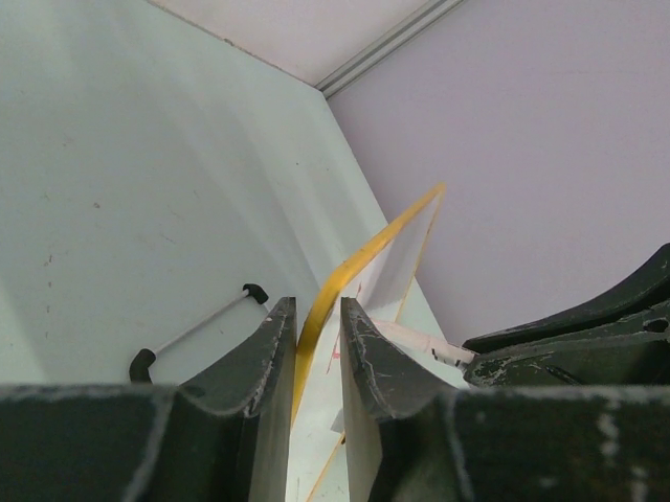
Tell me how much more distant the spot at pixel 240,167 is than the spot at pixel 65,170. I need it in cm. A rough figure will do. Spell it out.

Nineteen centimetres.

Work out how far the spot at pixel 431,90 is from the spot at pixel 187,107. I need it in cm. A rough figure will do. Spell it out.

Fifty centimetres.

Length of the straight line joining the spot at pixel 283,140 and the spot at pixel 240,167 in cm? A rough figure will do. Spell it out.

Fourteen centimetres.

